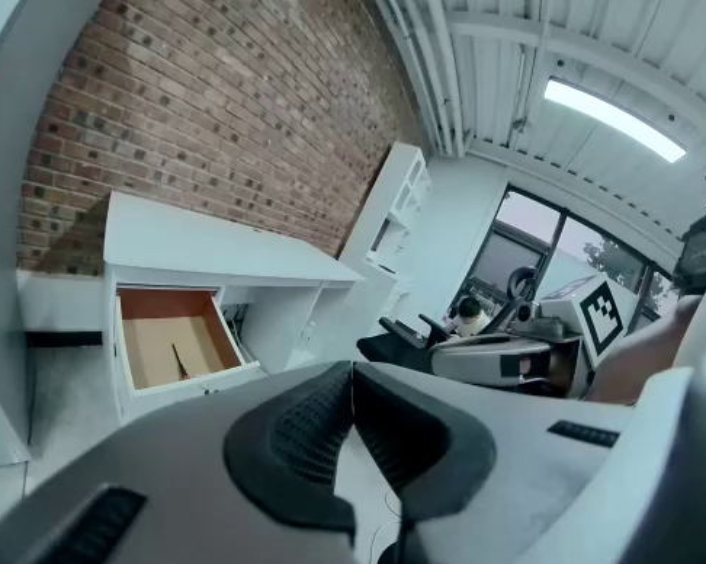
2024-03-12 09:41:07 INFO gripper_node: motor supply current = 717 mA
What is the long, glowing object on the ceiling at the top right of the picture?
It is a ceiling light.
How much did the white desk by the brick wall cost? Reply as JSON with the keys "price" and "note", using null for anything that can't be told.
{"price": null, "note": "The photo does not show what the desk cost."}
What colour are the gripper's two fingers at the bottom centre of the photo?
Black
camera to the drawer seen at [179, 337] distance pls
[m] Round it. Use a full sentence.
By my estimate, the drawer seen at [179, 337] is 0.6 m from the camera.
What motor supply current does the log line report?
The log line reports a motor supply current of 717 mA.
